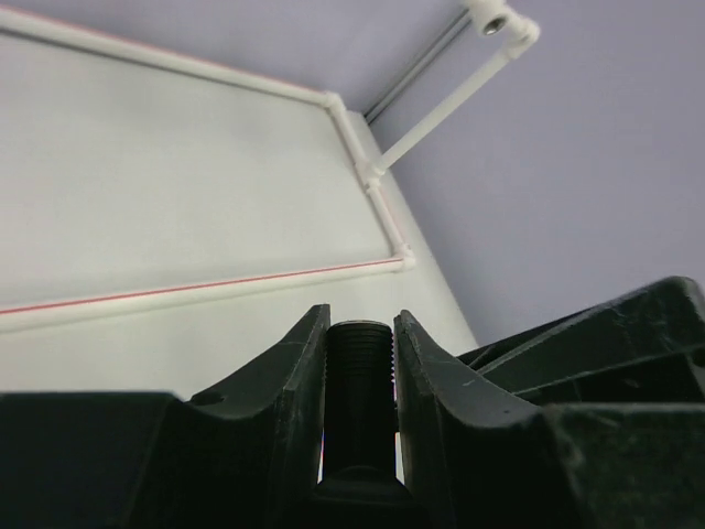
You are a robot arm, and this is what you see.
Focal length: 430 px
The estimated depth of the surface at x=578, y=196 from the camera is 753 mm.
The distance from the camera to the surface at x=662, y=159 exceeds that to the surface at x=119, y=115 by 100 mm.
The small black faucet near x=361, y=380 sits 124 mm from the camera.
The estimated depth of the surface at x=336, y=47 from the camera is 813 mm.
The camera sees the surface at x=429, y=487 at a depth of 70 mm.
In the depth comparison of the surface at x=668, y=74 and the surface at x=546, y=460, the closer one is the surface at x=546, y=460.
The vector from the small black faucet near x=361, y=380 to the surface at x=546, y=460 has a length of 94 mm.
